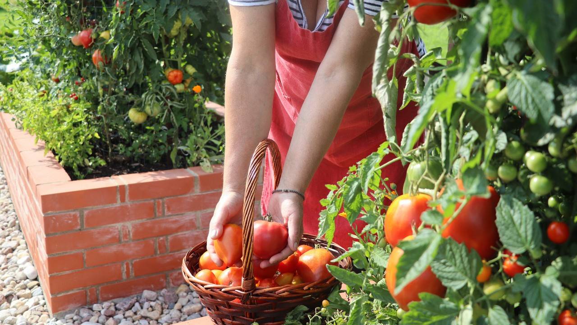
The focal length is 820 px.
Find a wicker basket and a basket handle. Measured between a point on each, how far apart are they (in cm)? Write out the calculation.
Wicker basket: at (247, 292), depth ≈ 146.9 cm
Basket handle: at (251, 208), depth ≈ 149.5 cm
Difference across the image ≈ 14.9 cm
Depth difference = 149.5 − 146.9 = 2.6 cm
Total distance = √(difference across the image² + depth difference²) = √(14.9² + 2.6²) = 15.1 cm
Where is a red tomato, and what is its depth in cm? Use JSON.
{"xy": [476, 224], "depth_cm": 99.4}
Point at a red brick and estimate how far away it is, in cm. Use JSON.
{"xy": [76, 194], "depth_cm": 244.6}
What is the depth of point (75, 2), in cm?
289.7
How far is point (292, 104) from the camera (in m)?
1.969
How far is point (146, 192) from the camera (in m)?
2.575
